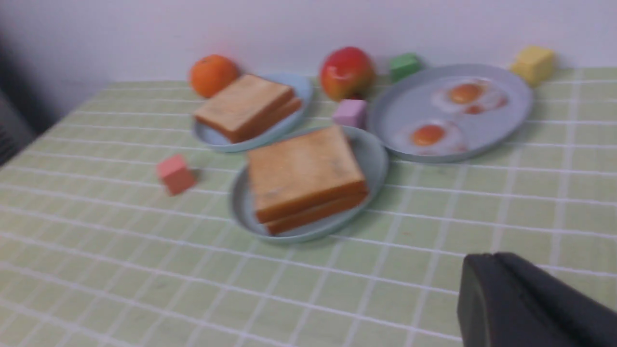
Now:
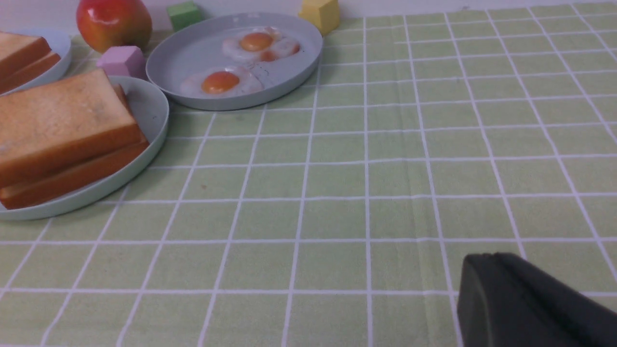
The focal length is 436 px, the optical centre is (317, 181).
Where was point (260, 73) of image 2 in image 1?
[464, 127]
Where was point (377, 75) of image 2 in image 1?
[585, 138]
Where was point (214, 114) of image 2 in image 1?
[420, 166]
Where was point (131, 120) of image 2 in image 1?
[358, 176]
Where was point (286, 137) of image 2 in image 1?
[483, 196]
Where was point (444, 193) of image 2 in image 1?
out of view
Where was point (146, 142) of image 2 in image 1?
[368, 191]
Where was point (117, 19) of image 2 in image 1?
[350, 74]
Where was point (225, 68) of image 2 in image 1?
[434, 121]
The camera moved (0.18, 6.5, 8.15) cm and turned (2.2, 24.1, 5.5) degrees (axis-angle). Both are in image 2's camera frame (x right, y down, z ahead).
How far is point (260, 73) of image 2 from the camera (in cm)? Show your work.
In image 1: (464, 127)
Lens distortion: small
With the camera's turn undone = (464, 127) rotated by (-2.2, -24.1, -5.5) degrees = (271, 142)
Shift in y = 142 - 73 = 69 px
Pixels from centre = 142 - 181 = -39 px
Depth = (focal length * move down - pixels from centre * move ahead) / shift = (436 * 6.5 - (-39) * 8.15) / 69 = (2834 - (-317.85)) / 69 = 3151.85 / 69 = 45.7 cm
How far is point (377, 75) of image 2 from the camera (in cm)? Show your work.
In image 1: (585, 138)
Lens distortion: small
With the camera's turn undone = (585, 138) rotated by (-2.2, -24.1, -5.5) degrees = (370, 146)
Shift in y = 146 - 75 = 71 px
Pixels from centre = 146 - 181 = -35 px
Depth = (focal length * move down - pixels from centre * move ahead) / shift = (436 * 6.5 - (-35) * 8.15) / 71 = (2834 - (-285.25)) / 71 = 3119.25 / 71 = 43.9 cm
